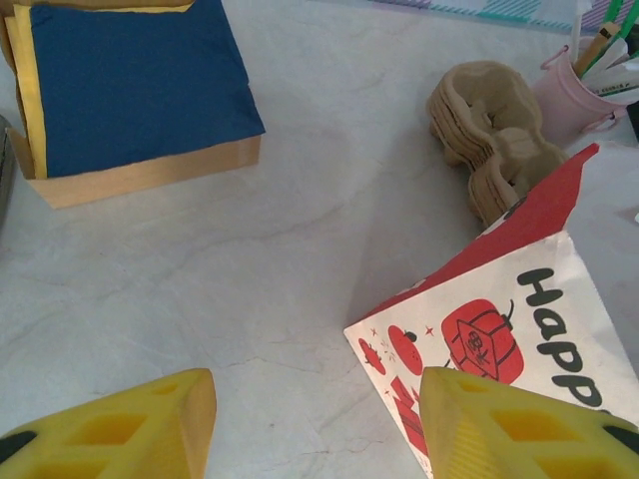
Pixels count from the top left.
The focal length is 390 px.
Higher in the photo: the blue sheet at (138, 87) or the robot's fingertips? The blue sheet at (138, 87) is higher in the photo.
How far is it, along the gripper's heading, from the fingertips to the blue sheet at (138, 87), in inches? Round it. Around 14 in forward.
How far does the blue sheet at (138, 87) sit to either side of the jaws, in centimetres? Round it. 18 cm left, approximately.
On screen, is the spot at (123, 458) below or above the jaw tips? The spot at (123, 458) appears below the jaw tips in the picture.
